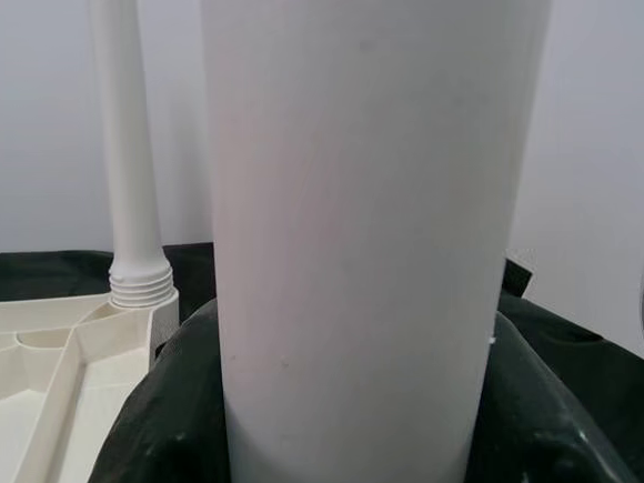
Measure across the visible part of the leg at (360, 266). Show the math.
Actual size ≈ 3.7 cm
Edge pixels: (217, 266), (503, 266)
Size in the image = 503 - 217 = 286 px
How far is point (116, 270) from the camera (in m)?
0.447
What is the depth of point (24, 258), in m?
0.446
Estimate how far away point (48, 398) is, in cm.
27.1
